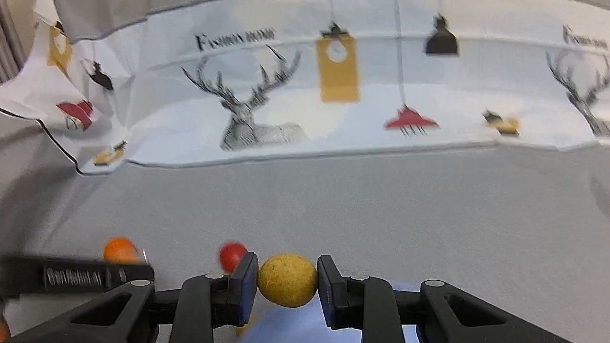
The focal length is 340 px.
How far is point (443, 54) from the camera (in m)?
0.472
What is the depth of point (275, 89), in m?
0.546
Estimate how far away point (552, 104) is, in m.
0.452
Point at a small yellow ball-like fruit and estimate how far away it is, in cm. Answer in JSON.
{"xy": [287, 276], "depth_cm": 13.4}
